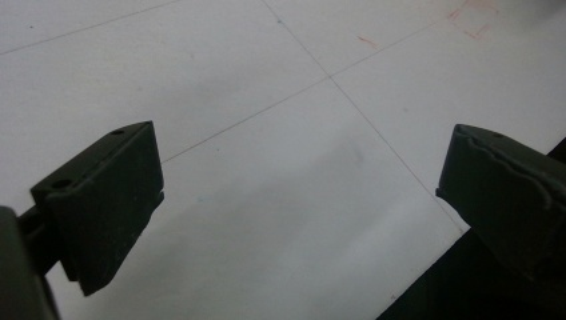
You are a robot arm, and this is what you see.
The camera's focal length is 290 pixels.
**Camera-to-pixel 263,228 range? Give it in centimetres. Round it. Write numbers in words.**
thirteen centimetres

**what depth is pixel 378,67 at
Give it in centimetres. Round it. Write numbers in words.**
eighteen centimetres

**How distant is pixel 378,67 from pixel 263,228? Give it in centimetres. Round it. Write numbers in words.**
twelve centimetres

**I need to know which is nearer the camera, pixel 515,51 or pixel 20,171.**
pixel 20,171

